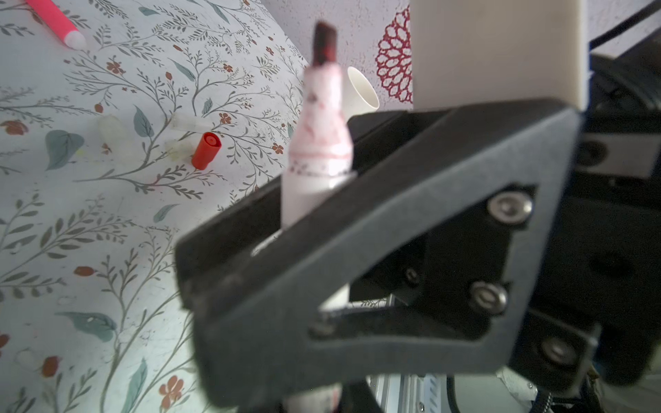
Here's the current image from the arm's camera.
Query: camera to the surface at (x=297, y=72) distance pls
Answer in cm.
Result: Around 44.9 centimeters.
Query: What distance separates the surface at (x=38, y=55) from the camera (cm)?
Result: Around 18.5 centimeters.
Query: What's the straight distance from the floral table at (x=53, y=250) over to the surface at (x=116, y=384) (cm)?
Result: Around 8.8 centimeters.
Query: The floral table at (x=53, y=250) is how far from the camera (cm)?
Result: Around 14.8 centimeters.
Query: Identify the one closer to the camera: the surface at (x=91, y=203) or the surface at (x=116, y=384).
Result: The surface at (x=116, y=384).
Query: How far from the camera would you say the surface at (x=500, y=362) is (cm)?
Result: Around 6.5 centimeters.
